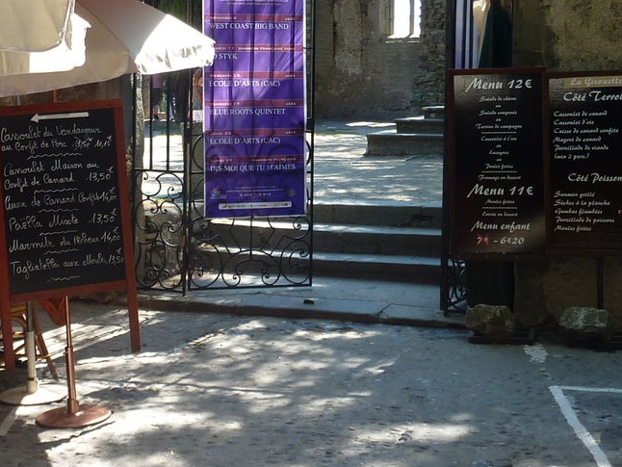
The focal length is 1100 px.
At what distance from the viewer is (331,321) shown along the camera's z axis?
807 cm

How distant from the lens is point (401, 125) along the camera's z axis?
1748 cm

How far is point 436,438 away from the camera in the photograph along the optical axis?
17.9ft

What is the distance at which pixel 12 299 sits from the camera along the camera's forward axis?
5598 mm

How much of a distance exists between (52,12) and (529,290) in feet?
17.1

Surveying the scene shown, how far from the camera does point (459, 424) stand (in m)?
5.69

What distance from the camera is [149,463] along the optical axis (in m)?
5.11

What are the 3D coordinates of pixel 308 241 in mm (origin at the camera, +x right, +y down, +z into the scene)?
(-22, 58, 9188)

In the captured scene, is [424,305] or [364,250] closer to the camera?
[424,305]

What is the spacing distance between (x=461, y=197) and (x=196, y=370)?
212 cm

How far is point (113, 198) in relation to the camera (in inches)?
232

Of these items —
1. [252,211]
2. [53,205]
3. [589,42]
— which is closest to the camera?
[53,205]

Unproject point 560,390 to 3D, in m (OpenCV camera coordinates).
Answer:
(1.40, 0.88, 6.33)

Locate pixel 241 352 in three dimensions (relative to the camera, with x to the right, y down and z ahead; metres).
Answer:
(-0.45, 0.77, 7.18)

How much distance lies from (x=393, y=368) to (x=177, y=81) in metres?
11.7

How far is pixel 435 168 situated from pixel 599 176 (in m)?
6.99

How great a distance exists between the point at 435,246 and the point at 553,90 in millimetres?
2648

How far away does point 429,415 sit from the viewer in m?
5.83

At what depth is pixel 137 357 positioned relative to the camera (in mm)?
7025

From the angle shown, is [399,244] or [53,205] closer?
[53,205]

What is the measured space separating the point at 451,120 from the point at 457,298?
1493 millimetres

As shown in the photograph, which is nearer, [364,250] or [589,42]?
[589,42]

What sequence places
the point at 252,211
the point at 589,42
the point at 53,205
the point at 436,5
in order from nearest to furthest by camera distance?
1. the point at 53,205
2. the point at 589,42
3. the point at 252,211
4. the point at 436,5
